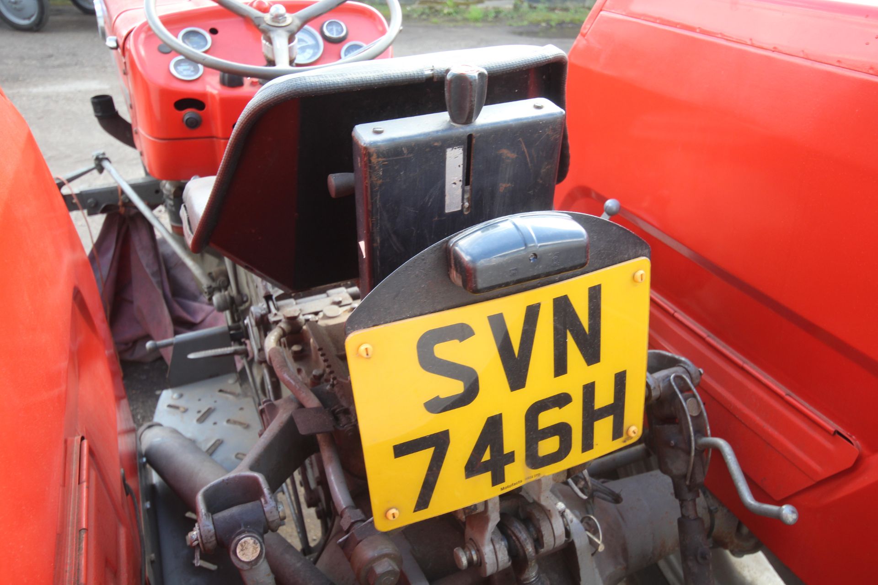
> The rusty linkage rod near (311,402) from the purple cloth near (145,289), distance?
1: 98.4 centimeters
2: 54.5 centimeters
1
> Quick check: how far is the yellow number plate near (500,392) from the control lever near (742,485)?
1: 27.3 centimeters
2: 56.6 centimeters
1
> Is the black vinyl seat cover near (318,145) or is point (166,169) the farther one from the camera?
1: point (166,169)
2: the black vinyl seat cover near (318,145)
1
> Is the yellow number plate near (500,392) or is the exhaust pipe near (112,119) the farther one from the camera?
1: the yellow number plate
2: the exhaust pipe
2
